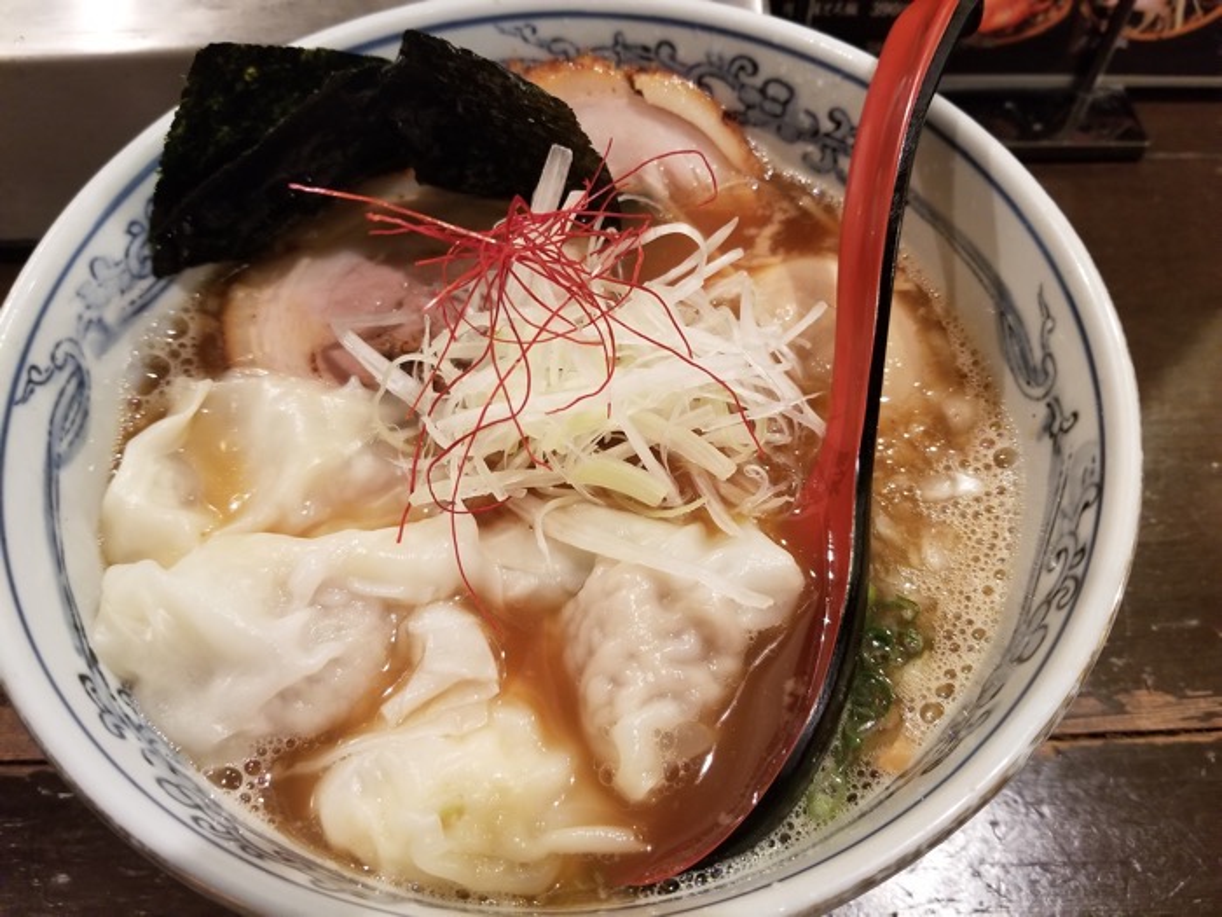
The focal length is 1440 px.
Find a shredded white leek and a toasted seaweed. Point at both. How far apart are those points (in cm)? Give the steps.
Shredded white leek: pixel (601, 374), depth ≈ 25.0 cm
Toasted seaweed: pixel (343, 137), depth ≈ 26.3 cm
Difference in the image plane ≈ 6.5 cm
Depth difference = 26.3 − 25.0 = 1.3 cm
Straight-line distance = √(difference in the image plane² + depth difference²) = √(6.5² + 1.3²) = 6.6 cm
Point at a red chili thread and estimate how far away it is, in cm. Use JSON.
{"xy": [493, 301], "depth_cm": 26.0}
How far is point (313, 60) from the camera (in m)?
0.259
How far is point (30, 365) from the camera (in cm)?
23.6
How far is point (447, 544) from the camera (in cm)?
24.2
